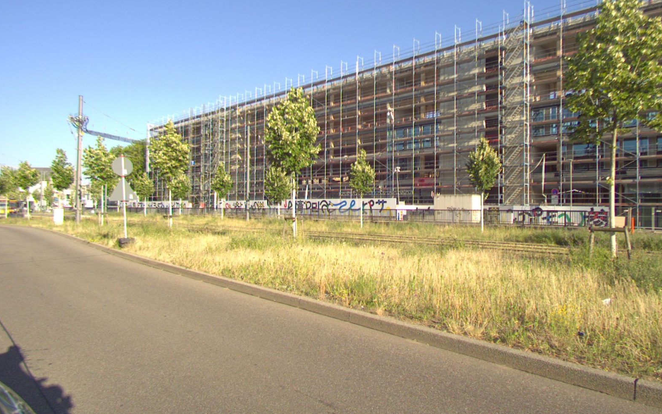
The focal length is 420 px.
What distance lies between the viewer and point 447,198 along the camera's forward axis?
43441 mm

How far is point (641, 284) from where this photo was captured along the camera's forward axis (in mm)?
6411

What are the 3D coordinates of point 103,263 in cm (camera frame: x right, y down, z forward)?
(-582, 140, 1119)

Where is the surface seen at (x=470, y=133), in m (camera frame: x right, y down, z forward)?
(15.64, -7.97, 46.27)

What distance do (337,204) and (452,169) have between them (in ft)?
48.0

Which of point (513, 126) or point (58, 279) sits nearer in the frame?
point (58, 279)

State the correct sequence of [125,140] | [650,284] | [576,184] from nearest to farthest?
[650,284], [125,140], [576,184]

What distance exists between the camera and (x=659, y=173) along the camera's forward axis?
35663mm

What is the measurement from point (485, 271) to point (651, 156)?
37830 mm

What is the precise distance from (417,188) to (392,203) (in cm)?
575

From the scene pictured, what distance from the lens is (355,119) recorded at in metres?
59.0

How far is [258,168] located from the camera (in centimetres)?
7661

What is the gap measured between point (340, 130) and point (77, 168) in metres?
37.3

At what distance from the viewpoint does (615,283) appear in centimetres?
702

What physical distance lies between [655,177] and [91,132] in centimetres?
4728

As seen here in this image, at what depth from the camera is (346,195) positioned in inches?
2409

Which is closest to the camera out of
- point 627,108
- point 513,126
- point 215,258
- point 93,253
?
point 627,108

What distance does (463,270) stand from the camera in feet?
27.6

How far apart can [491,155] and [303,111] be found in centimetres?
1489

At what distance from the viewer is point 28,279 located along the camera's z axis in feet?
29.4

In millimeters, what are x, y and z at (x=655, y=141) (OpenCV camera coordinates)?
(28561, -5594, 35691)

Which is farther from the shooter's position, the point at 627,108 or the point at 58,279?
the point at 58,279

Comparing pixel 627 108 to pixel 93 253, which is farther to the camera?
pixel 93 253
